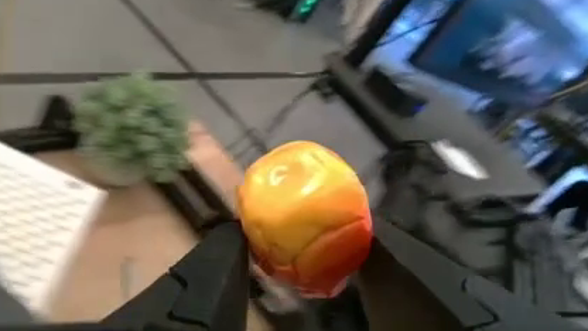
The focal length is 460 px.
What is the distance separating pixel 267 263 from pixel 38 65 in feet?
7.474

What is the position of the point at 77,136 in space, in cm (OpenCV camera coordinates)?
(-28.5, -3.8, 57.9)

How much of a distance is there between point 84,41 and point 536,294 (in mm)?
2352

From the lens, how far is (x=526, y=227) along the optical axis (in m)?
1.071

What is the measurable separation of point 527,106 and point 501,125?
0.086 metres

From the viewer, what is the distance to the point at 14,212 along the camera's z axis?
31.5 centimetres

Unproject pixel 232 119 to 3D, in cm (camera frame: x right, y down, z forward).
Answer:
(-37.1, -27.5, 271.0)

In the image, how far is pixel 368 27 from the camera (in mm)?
1088

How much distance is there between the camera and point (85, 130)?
51.4 cm

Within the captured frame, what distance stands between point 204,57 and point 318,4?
8.605 ft

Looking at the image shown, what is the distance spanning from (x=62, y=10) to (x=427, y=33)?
91.74 inches

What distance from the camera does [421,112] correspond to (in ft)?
3.618

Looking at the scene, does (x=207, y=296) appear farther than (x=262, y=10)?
No

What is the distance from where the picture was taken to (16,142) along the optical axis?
1.712ft

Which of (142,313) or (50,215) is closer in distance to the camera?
(142,313)

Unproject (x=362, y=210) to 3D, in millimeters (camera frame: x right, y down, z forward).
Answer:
(14, 9, 96)

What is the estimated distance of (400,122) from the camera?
97.8 cm

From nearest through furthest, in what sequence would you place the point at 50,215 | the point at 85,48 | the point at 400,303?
the point at 400,303 < the point at 50,215 < the point at 85,48

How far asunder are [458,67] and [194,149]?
0.560 meters

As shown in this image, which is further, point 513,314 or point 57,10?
point 57,10

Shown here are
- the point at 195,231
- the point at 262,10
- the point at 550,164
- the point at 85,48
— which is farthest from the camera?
the point at 262,10

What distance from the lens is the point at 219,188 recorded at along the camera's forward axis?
688 millimetres

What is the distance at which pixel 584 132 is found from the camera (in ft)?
9.997
